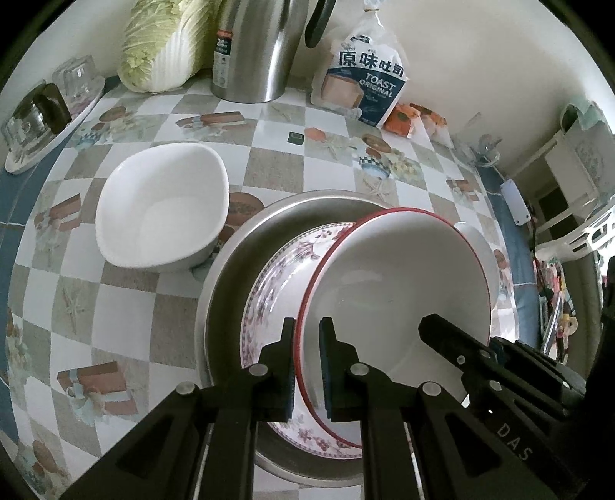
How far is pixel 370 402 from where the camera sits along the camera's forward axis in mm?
62

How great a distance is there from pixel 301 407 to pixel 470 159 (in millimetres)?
572

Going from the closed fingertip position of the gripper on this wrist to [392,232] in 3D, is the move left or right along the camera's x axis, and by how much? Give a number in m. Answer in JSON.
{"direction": "right", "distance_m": 0.045}

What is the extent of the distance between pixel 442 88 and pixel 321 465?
2.044 ft

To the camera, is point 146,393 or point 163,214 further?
point 163,214

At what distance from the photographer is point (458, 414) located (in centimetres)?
5.0

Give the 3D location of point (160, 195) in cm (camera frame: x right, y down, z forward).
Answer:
(-14.7, -6.9, 19.7)

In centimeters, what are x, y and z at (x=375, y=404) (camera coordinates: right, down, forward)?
(2.1, 4.3, 6.1)

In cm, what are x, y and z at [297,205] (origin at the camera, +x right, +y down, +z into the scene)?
(-0.7, -4.4, 17.2)

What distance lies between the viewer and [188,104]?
0.26 m

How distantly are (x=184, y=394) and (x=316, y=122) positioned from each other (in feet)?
1.17

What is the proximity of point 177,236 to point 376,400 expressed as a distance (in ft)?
0.69

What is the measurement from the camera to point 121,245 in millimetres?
145

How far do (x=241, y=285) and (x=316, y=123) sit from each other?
0.918 feet

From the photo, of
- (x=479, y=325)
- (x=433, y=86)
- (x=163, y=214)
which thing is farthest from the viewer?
(x=433, y=86)

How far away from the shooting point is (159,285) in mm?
182

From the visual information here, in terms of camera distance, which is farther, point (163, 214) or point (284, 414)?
point (163, 214)

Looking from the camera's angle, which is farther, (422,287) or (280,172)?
(280,172)

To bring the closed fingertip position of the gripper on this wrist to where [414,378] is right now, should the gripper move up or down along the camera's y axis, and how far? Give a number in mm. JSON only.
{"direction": "down", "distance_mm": 41}

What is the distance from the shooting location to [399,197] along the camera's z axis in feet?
0.97

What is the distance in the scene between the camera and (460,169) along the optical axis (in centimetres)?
39.5

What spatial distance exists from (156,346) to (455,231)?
0.23 meters

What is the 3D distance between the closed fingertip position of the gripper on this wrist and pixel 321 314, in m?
0.01

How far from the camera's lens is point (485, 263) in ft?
0.82

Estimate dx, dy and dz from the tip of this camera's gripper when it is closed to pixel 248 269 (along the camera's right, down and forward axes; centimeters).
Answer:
(-3.7, -3.1, 1.8)

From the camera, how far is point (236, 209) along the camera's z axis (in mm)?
227

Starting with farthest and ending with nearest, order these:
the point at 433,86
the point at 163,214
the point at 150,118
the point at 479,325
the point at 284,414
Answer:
the point at 433,86 → the point at 150,118 → the point at 163,214 → the point at 479,325 → the point at 284,414
